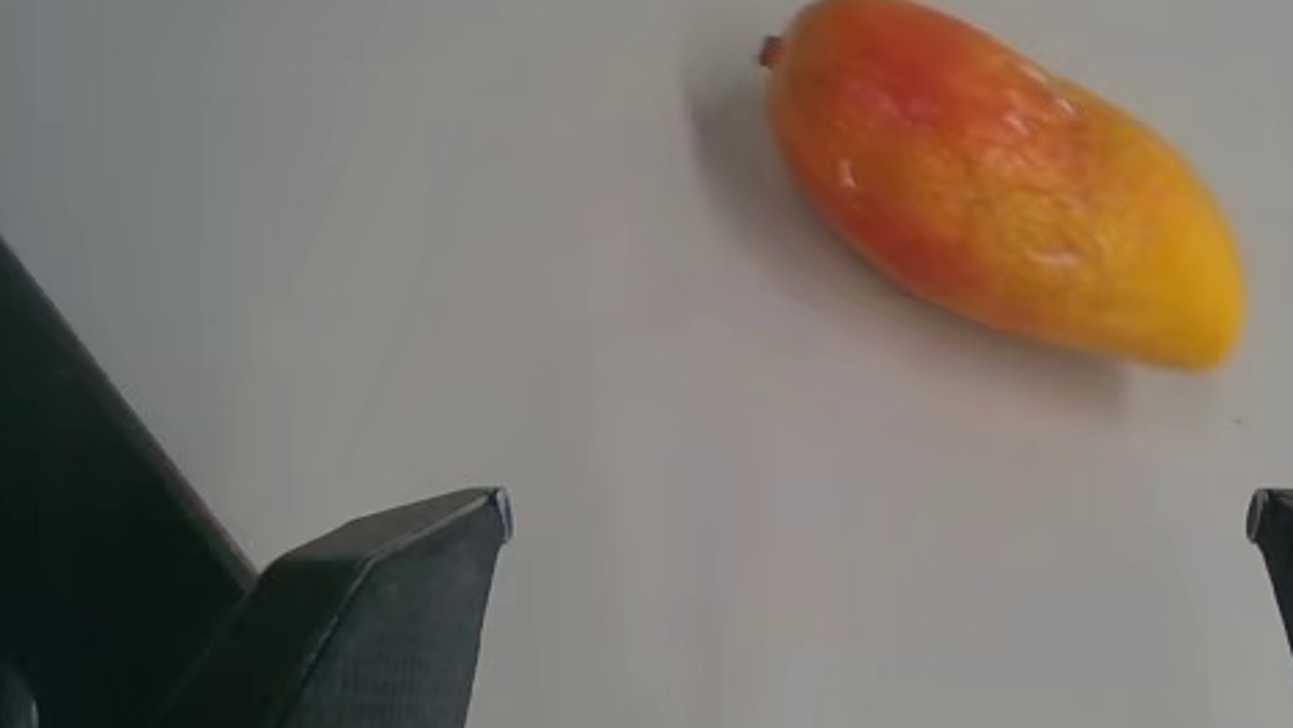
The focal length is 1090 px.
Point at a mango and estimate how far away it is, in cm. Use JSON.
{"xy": [1003, 185], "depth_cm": 22.0}
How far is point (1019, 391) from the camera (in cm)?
25.9
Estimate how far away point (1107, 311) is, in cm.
22.8
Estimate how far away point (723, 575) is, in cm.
21.7
